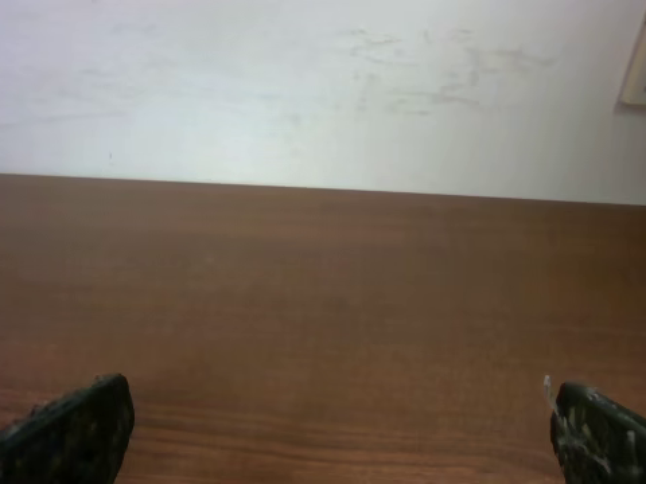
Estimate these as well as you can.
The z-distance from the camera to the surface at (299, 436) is 279 mm.
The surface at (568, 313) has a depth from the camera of 385 mm.
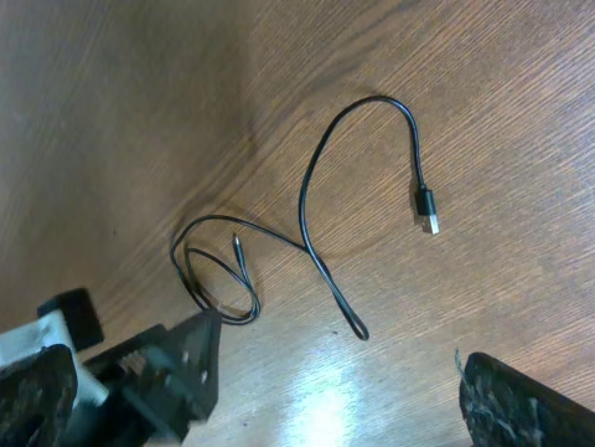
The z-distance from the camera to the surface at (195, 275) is 387 mm.
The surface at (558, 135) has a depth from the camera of 238 mm.
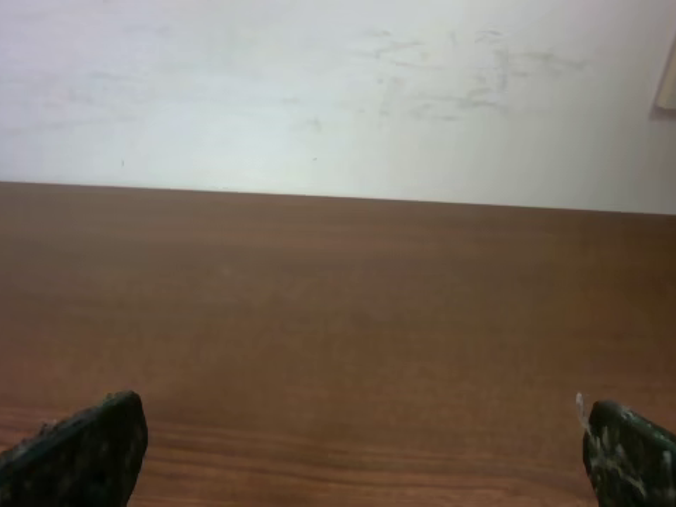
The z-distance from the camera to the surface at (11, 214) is 575 mm.
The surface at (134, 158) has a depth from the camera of 634 mm.
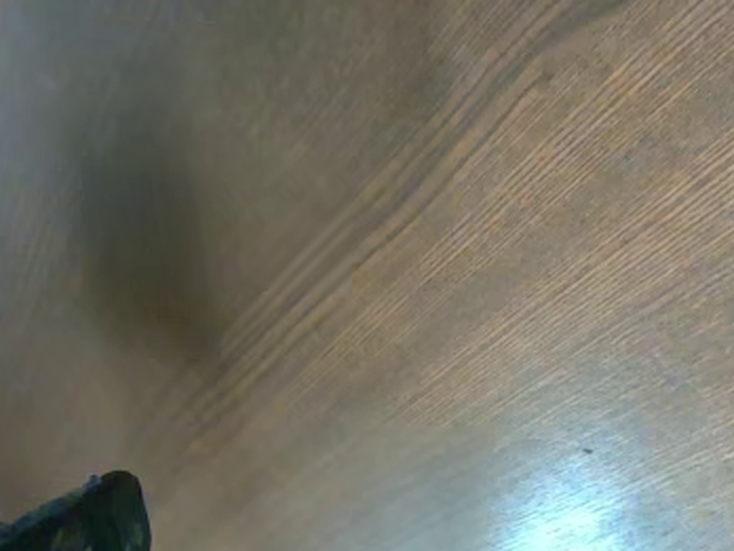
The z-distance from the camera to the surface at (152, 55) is 397 mm.
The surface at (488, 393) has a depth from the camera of 355 mm.
